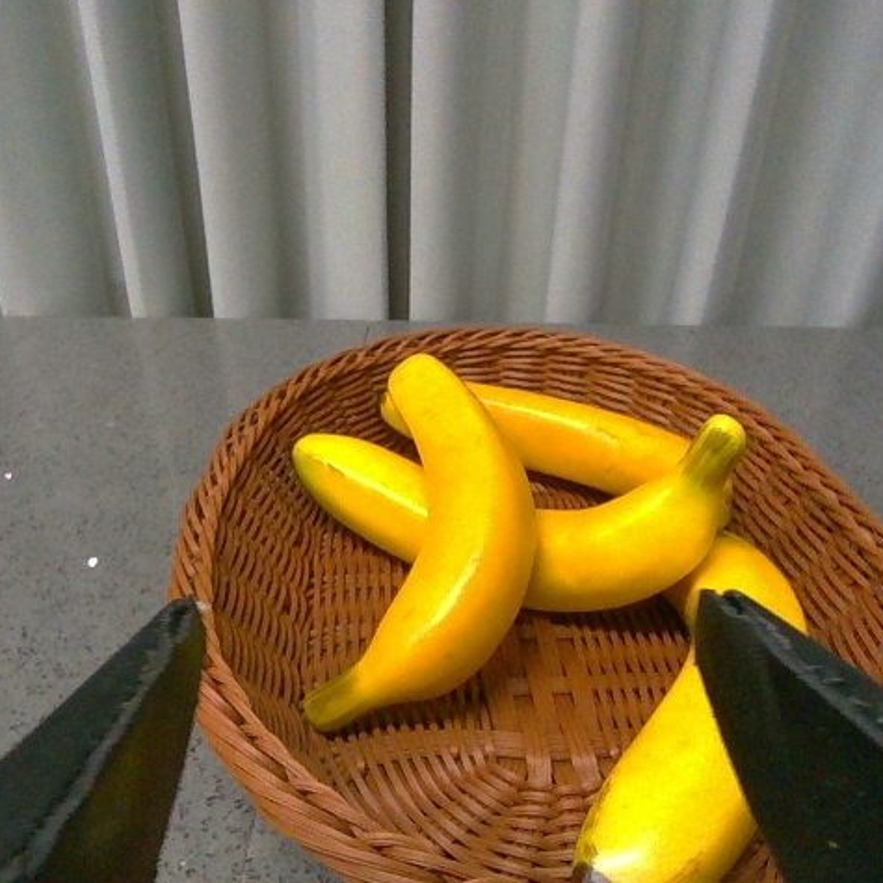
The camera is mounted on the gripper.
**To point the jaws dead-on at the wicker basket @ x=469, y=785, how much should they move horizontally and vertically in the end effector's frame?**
1.0 inches right; 5.9 inches down

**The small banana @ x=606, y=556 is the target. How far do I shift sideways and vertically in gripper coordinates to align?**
3.2 inches right; 4.1 inches down

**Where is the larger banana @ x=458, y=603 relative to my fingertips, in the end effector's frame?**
0.9 inches right; 3.8 inches down; 4.3 inches forward

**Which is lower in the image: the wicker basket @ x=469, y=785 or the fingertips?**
the wicker basket @ x=469, y=785

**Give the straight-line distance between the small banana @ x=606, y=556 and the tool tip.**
7.7 inches

